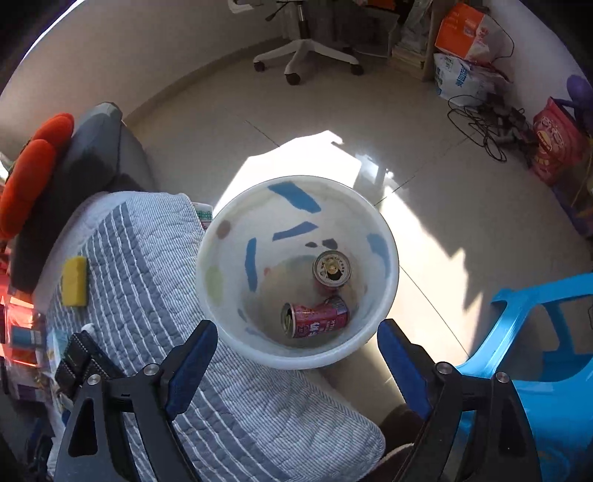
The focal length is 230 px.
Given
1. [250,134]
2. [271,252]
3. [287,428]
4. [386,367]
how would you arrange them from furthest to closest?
1. [250,134]
2. [386,367]
3. [271,252]
4. [287,428]

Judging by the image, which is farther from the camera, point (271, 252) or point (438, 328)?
point (438, 328)

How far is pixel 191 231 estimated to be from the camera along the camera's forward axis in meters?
0.308

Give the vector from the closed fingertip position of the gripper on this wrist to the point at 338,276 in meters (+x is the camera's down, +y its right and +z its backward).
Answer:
(-0.014, 0.052, -0.164)

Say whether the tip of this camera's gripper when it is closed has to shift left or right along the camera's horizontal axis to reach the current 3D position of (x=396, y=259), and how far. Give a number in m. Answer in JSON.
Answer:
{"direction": "right", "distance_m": 0.086}

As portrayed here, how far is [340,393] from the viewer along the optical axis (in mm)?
414

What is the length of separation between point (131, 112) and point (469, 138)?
172.7 cm

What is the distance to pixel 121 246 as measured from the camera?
0.284m

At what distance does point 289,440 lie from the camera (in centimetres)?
18.1

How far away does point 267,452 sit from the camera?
6.81 inches

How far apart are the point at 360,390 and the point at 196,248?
41.5cm

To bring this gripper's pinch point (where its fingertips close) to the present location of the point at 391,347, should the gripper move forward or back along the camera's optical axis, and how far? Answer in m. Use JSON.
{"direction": "back", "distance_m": 0.037}

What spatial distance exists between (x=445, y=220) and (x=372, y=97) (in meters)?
0.603

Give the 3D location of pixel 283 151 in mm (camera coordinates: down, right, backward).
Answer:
(-340, -45, -661)

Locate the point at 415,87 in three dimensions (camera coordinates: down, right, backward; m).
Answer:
(-0.817, 0.556, -0.745)

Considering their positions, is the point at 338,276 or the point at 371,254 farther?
the point at 338,276

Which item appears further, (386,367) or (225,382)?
(386,367)

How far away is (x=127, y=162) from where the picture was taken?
47.6 centimetres

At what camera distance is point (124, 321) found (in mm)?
245

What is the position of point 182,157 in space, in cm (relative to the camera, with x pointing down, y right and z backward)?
(-38.6, -43.5, -72.5)

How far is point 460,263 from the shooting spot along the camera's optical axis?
47.4cm

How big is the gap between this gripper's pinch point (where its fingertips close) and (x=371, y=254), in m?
0.137

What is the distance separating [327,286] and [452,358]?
38.8cm

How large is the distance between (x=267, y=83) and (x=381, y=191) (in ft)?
2.654

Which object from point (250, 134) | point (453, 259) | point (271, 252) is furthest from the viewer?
point (250, 134)

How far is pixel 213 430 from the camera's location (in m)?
0.188

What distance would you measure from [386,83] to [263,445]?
125.0 centimetres
